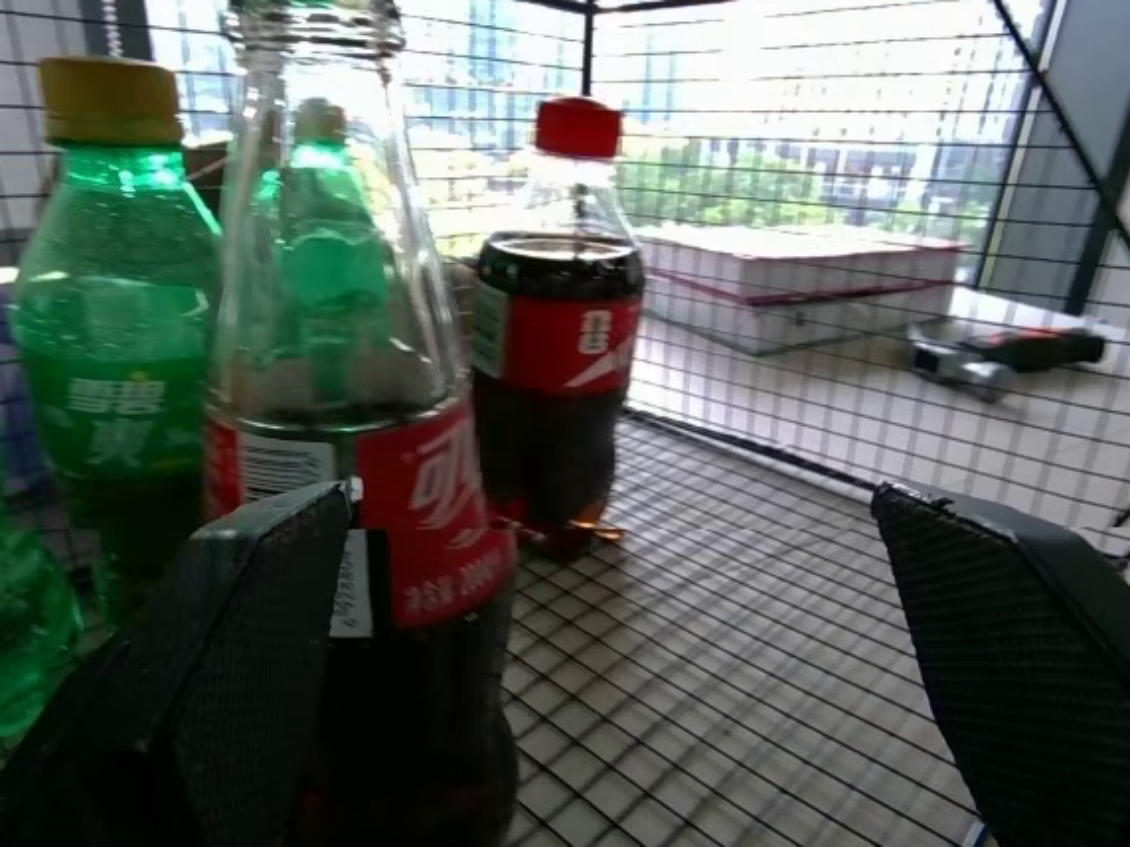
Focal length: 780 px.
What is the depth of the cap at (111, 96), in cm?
16.5
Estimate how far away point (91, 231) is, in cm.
17.8
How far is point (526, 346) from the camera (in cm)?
25.7
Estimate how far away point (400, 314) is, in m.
0.136
